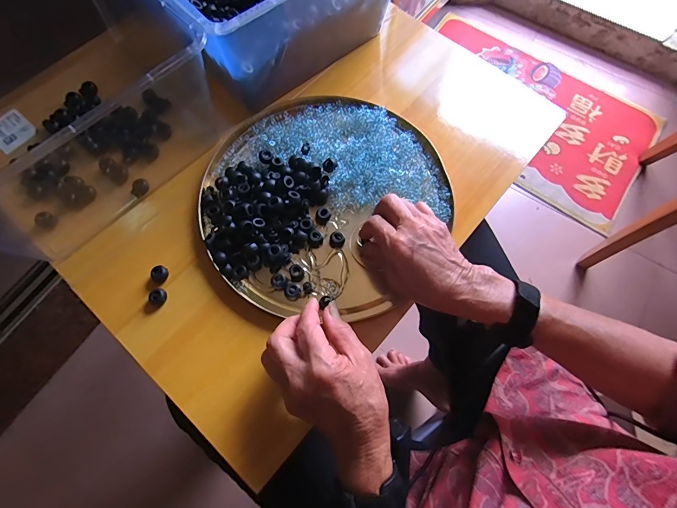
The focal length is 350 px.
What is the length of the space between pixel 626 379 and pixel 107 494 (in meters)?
1.246

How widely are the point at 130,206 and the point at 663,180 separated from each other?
1531 mm

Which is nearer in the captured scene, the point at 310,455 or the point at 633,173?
the point at 310,455

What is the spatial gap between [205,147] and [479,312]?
38.2cm

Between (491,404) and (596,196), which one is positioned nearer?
(491,404)

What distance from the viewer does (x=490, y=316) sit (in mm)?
321

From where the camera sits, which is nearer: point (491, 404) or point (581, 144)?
point (491, 404)

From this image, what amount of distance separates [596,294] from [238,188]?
3.205 ft

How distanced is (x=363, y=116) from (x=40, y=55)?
50.6cm

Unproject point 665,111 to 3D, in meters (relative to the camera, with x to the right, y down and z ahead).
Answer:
(1.068, -0.465, 1.145)

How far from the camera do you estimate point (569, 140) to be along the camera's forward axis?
3.579 feet

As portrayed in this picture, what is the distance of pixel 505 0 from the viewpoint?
1.266 metres

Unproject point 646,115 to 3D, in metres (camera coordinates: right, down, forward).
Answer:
(1.004, -0.452, 1.143)

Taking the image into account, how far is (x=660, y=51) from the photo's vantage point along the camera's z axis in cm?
115.5

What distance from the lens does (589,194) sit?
103.2 cm

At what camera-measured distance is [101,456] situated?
0.948m

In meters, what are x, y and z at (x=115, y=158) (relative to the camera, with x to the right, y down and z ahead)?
(-0.277, -0.119, 0.437)

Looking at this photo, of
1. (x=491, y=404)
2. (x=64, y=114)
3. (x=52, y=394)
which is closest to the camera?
(x=491, y=404)

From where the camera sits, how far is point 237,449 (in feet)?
1.117

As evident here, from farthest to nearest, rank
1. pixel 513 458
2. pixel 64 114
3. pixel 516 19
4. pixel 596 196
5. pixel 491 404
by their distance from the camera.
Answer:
pixel 516 19 → pixel 596 196 → pixel 64 114 → pixel 491 404 → pixel 513 458

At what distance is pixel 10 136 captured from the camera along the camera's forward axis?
458 millimetres

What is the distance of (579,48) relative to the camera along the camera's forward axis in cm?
121.8

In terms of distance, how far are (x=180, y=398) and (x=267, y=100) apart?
0.366 meters
